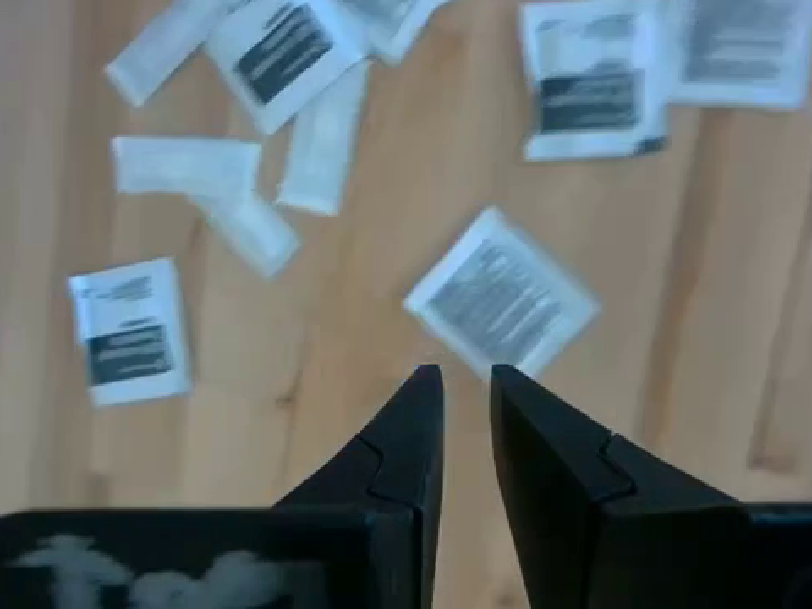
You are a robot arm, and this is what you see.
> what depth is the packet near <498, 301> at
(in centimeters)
about 21.1 centimetres
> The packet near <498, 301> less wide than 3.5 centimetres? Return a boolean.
false
